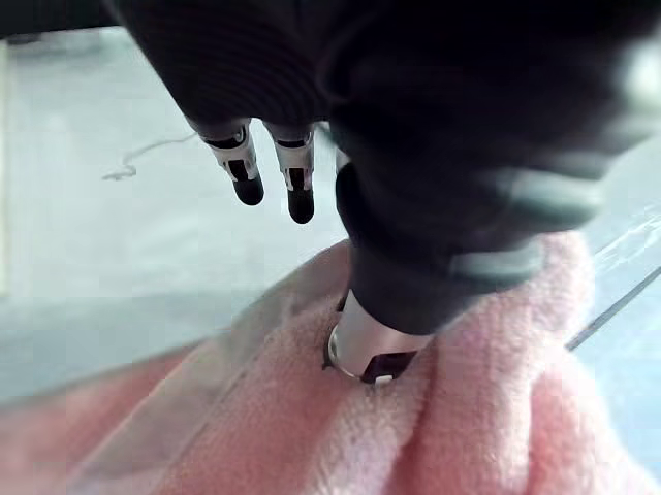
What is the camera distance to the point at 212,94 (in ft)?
0.260

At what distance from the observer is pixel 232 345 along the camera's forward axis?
163 mm

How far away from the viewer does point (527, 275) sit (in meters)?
0.072

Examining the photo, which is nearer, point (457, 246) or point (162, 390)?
point (457, 246)

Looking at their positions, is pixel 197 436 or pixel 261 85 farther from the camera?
pixel 197 436

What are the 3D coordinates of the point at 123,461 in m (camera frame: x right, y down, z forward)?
(-0.094, 0.089, 0.135)

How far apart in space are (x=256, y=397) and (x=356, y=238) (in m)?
0.104

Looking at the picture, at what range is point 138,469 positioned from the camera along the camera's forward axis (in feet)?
0.445

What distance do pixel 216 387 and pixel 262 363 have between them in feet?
0.094

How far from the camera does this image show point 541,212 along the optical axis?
5.7 centimetres

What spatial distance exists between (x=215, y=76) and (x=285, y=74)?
0.060ft

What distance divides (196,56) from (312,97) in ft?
0.085

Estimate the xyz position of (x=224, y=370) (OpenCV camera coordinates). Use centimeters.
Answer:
(-5.8, 5.7, 15.7)

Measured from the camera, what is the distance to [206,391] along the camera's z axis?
155mm

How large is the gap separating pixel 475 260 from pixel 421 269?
0.036 feet

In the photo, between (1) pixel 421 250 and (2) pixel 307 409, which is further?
(2) pixel 307 409

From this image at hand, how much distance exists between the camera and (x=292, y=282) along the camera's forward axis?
183 mm

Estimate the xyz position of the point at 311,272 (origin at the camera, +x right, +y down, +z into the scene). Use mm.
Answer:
(-16, 9, 179)

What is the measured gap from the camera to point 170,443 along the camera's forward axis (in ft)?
0.488

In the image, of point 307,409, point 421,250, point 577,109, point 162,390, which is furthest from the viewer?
point 162,390

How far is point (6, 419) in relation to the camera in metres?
0.140

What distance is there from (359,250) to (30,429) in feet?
0.584

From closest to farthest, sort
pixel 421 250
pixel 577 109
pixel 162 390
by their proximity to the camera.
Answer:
pixel 577 109 < pixel 421 250 < pixel 162 390
